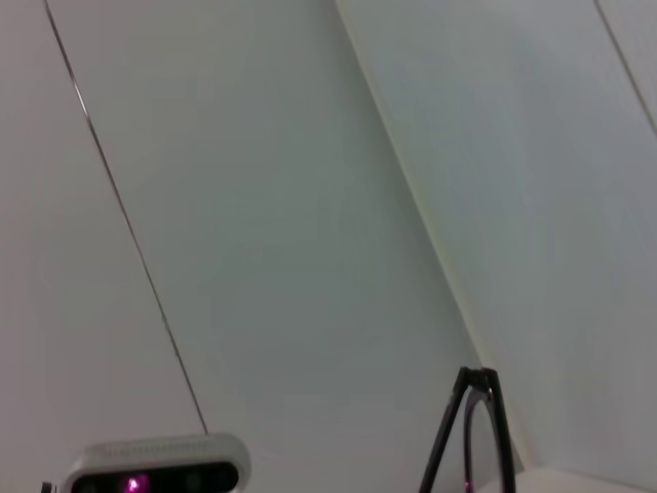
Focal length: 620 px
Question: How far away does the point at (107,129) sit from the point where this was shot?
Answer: The z-distance from the camera to the point at (107,129) is 760 millimetres.

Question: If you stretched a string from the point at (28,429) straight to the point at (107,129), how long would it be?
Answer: The 3D distance between the point at (28,429) and the point at (107,129) comes to 356 millimetres.

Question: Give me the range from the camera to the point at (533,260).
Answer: In camera coordinates, the point at (533,260) has a depth of 745 millimetres.

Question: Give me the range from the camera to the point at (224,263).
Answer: The point at (224,263) has a depth from the camera of 788 millimetres.

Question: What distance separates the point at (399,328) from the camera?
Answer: From where the picture was taken, the point at (399,328) is about 856 millimetres away.

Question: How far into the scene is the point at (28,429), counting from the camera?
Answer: By my estimate, the point at (28,429) is 692 millimetres from the camera.

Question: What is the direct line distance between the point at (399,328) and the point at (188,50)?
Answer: The point at (399,328) and the point at (188,50) sit about 462 millimetres from each other.

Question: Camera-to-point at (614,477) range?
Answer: The estimated depth of the point at (614,477) from the camera is 750 millimetres.

